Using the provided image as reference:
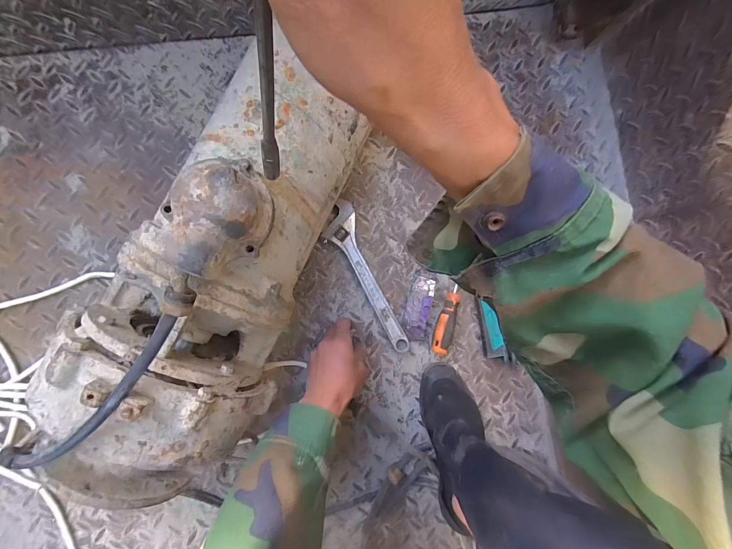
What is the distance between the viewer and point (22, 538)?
1.757 feet

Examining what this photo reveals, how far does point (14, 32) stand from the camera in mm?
512

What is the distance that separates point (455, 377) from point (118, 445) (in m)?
0.47

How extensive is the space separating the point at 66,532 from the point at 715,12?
125.1 cm

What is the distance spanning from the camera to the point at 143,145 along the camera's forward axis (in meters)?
0.57

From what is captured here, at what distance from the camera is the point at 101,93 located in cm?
55.7

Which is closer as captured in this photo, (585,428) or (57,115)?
(585,428)

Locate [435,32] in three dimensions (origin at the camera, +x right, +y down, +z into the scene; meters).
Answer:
(0.023, -0.081, 0.112)

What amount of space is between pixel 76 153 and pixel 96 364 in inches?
16.94

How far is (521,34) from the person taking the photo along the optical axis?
0.64 metres

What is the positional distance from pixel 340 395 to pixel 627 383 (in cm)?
32.8

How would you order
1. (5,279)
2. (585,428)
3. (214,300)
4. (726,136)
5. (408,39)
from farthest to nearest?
(5,279), (726,136), (214,300), (585,428), (408,39)

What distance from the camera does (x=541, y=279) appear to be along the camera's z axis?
179mm

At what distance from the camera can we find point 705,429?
0.16 m

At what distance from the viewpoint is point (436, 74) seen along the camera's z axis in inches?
4.77

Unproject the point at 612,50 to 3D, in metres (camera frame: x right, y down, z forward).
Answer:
(0.458, -0.417, 0.621)

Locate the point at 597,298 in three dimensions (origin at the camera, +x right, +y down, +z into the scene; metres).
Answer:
(0.126, 0.013, 0.181)

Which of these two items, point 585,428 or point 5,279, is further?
point 5,279

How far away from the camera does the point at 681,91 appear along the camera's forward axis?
0.53 meters

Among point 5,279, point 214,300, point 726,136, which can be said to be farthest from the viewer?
point 5,279

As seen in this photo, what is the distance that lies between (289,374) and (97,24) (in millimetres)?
633

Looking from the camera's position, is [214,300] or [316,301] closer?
[214,300]

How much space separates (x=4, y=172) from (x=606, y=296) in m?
0.81
